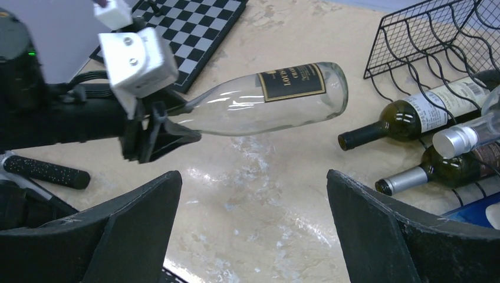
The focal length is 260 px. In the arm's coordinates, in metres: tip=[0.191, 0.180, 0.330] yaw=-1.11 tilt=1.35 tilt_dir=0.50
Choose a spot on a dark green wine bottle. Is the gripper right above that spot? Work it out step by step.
Dark green wine bottle: at (410, 119)
Spot straight below the gripper: (287, 257)
Gap right in the image ≈ 0.213 m
Gap up in the image ≈ 0.186 m
Image right, in the arm's axes = (cos(yaw), sin(yaw)) = (cos(-1.11), sin(-1.11)) = (0.445, -0.896)
Image up, in the arm's axes = (-sin(yaw), cos(yaw)) = (0.896, 0.445)
Move = gap right × image right + gap up × image up = 0.213 × (0.445, -0.896) + 0.186 × (0.896, 0.445) = (0.261, -0.108) m
New position = tip + move = (0.191, 0.180) + (0.261, -0.108) = (0.452, 0.072) m
Length of the move = √(0.261² + (-0.108)²) = 0.282 m
Lined up (within 0.02 m)? 0.282 ≥ 0.02, so no
